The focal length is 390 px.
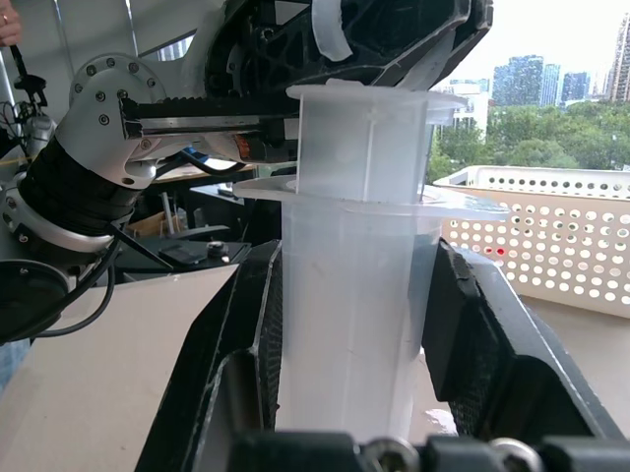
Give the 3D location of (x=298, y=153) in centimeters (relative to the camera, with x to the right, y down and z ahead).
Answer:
(-0.2, -1.7, 8.2)

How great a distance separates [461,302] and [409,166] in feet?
0.090

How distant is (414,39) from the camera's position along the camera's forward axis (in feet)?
0.259

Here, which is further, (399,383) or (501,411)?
(399,383)

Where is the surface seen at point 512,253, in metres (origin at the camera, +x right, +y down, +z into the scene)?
(0.223, 0.020, 0.427)

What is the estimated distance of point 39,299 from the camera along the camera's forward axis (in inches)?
9.17

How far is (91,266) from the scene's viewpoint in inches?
10.16

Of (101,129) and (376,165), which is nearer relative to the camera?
(376,165)

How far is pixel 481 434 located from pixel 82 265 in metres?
0.242

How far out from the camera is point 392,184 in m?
0.077

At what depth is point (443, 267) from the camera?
0.266ft

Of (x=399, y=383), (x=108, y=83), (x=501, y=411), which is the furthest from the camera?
(x=108, y=83)

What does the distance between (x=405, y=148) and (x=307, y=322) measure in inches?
1.70

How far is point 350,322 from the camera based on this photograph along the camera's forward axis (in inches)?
3.33

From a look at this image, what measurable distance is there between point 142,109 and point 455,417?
10.8 cm

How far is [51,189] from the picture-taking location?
0.212 meters

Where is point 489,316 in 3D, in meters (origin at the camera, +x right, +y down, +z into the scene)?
(0.030, 0.014, 0.065)

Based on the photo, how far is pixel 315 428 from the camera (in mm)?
94

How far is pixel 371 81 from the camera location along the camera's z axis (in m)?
0.085

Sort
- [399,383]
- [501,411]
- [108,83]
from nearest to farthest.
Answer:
1. [501,411]
2. [399,383]
3. [108,83]

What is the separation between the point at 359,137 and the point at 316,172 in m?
0.011

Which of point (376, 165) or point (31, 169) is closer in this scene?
point (376, 165)

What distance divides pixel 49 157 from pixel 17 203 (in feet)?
0.113
